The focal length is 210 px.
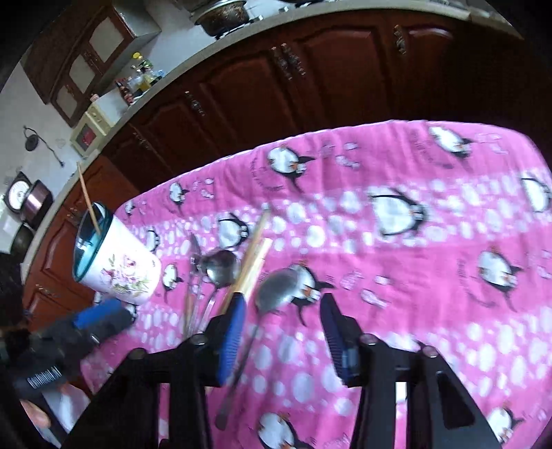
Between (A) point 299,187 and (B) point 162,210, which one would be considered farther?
(B) point 162,210

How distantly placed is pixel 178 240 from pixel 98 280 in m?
0.142

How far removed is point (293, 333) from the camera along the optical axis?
0.168 meters

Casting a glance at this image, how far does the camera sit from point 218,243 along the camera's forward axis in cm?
26.8

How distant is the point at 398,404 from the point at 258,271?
0.589 feet

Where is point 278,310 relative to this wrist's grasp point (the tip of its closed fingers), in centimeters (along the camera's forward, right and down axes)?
(5.6, -0.1, 2.2)

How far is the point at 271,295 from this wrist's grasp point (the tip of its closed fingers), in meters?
0.066

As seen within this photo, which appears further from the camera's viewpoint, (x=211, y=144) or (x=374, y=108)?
(x=211, y=144)

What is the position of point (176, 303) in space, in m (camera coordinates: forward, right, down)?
(0.242, -0.129, 0.074)

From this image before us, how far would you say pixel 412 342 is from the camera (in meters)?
0.122

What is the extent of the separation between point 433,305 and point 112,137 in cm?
141.5

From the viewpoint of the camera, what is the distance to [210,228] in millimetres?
281

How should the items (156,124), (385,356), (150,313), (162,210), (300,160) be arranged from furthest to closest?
(156,124) → (162,210) → (150,313) → (300,160) → (385,356)

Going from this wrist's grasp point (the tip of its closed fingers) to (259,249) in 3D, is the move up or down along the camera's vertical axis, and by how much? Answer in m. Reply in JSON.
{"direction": "up", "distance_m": 0.032}

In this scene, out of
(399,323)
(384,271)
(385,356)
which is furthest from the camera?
(384,271)

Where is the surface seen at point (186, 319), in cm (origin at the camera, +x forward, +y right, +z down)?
(22.1, -10.7, 8.7)

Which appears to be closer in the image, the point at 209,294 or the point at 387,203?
the point at 387,203

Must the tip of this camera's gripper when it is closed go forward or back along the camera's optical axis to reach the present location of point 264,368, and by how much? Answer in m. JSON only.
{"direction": "forward", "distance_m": 0.030}

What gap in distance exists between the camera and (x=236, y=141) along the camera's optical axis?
87.2 cm

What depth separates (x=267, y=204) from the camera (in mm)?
244

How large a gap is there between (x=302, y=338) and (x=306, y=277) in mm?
56

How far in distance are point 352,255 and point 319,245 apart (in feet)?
0.111

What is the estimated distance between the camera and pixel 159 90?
61.5 cm

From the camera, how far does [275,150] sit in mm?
233

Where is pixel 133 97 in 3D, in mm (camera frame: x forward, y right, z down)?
(844, -893, -911)

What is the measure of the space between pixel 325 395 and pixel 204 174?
29.9 centimetres

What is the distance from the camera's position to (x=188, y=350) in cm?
7.1
